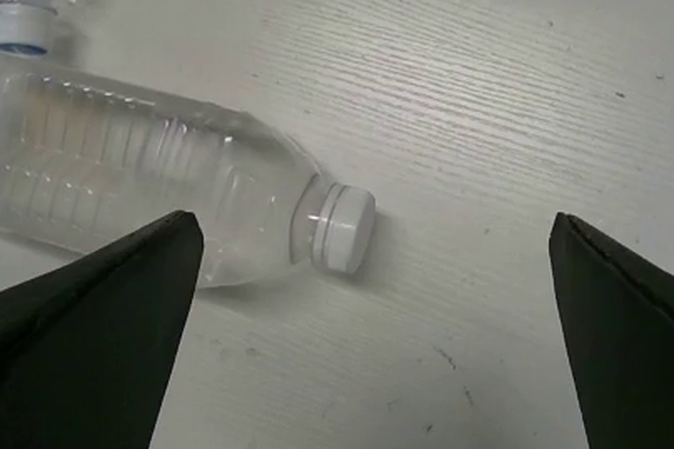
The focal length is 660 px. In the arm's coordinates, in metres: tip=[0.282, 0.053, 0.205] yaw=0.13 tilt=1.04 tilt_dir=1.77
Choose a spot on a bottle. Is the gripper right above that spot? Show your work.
Bottle: at (65, 157)
Spot straight below the gripper: (435, 240)
Gap right in the image ≈ -0.162 m
Gap up in the image ≈ 0.034 m
Image right, in the arm's axes = (cos(yaw), sin(yaw)) = (cos(0.13), sin(0.13)) = (0.992, 0.130)
Image up, in the arm's axes = (-sin(yaw), cos(yaw)) = (-0.130, 0.992)
Move = gap right · image right + gap up · image up = -0.162 · (0.992, 0.130) + 0.034 · (-0.130, 0.992) = (-0.165, 0.013) m
Target = tip + move = (0.282, 0.053) + (-0.165, 0.013) = (0.117, 0.066) m
Length of the move = √((-0.165)² + 0.013²) = 0.166 m
Lined up (within 0.02 m)? 0.166 ≥ 0.02, so no
